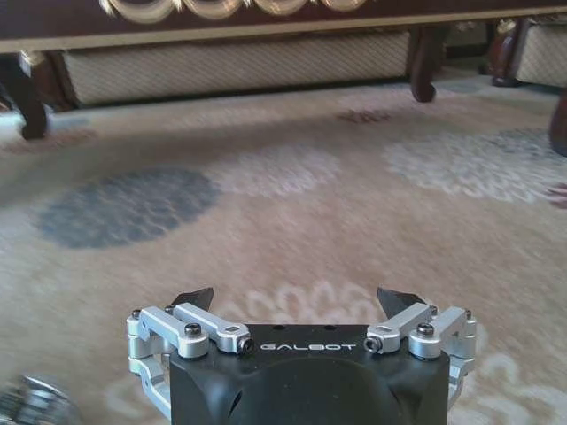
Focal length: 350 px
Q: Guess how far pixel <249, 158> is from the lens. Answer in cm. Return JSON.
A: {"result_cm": 93.6}
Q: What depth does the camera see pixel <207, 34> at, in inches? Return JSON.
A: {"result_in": 22.5}
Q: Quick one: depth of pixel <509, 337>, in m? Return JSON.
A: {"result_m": 0.376}
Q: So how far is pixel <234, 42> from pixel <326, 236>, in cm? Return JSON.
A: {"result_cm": 136.6}
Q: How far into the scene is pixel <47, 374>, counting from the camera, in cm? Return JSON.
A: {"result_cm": 37.1}
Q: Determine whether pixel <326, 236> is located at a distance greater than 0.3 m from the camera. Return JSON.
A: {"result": true}
